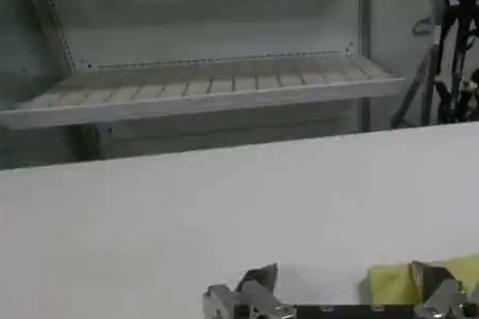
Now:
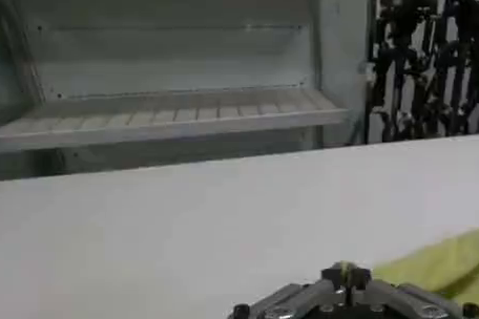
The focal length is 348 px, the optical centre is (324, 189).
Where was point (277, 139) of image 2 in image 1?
[319, 112]
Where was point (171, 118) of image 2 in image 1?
[205, 90]
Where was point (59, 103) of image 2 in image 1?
[89, 74]
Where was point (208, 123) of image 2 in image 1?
[245, 95]
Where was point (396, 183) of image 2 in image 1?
out of view
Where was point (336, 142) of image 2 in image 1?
[385, 115]
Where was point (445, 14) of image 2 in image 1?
out of view
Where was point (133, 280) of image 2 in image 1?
out of view
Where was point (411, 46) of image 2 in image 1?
out of view
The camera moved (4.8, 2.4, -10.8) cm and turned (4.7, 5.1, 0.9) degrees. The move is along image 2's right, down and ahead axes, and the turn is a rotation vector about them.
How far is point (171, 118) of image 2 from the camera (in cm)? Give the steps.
Same point in image 1: (205, 90)
Lens distortion: small
With the camera's turn undone = (205, 90) rotated by (-4.7, -5.1, -0.9) degrees = (171, 119)
Parallax in y = 119 − 118 = 1 px, too small to triangulate
Depth ≈ 93.6 cm
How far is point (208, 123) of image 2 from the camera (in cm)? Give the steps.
Same point in image 1: (245, 95)
Lens distortion: small
With the camera's turn undone = (245, 95) rotated by (-4.7, -5.1, -0.9) degrees = (212, 125)
Parallax in x = 212 − 208 = 4 px, too small to triangulate
Depth ≈ 89.8 cm
